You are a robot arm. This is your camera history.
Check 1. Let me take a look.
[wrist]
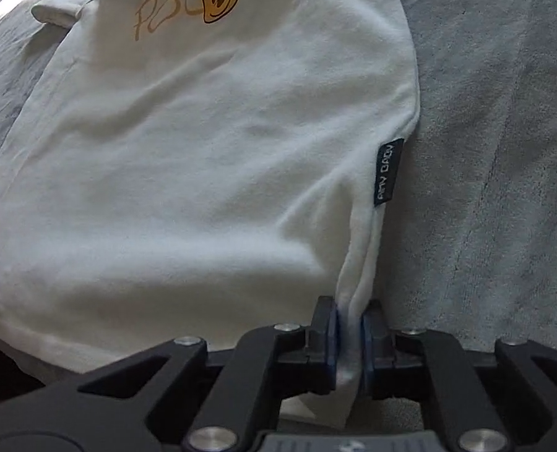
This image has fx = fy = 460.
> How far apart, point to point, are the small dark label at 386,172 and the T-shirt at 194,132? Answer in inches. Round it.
5 inches
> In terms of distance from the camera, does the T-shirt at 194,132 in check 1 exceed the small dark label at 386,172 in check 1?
yes
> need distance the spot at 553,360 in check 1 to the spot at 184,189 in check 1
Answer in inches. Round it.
7 inches
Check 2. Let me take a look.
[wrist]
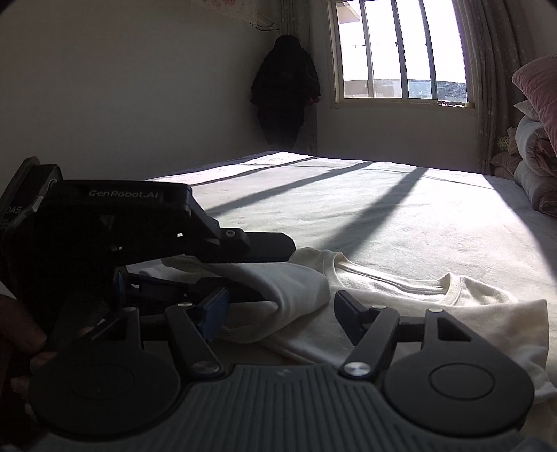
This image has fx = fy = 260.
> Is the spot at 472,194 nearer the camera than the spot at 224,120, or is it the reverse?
the spot at 472,194
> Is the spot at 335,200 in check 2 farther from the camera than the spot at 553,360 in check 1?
yes
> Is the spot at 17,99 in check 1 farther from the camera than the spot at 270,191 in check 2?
no
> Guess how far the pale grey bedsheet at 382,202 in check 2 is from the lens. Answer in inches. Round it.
22 inches
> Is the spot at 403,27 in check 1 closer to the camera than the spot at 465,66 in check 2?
yes
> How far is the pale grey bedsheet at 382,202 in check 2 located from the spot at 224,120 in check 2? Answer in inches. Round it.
73 inches
